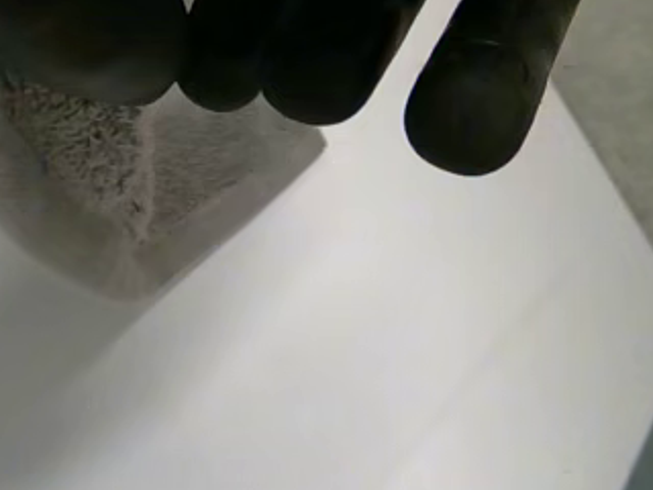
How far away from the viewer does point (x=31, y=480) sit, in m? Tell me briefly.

From the viewpoint of this photo, point (x=31, y=480) is 0.284 m away.

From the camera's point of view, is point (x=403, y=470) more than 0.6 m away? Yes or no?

No

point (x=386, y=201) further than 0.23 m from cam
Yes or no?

Yes

